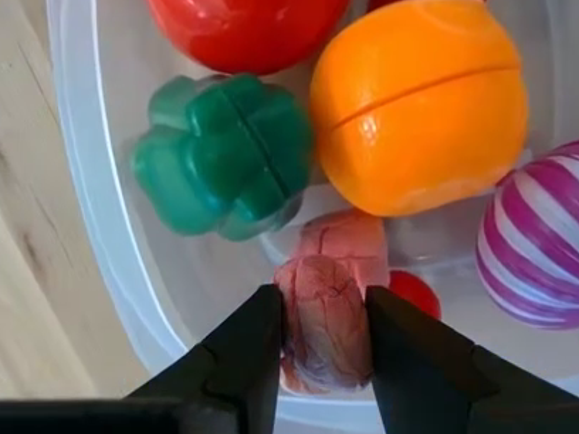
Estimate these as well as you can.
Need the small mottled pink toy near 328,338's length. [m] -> approximately 0.028 metres
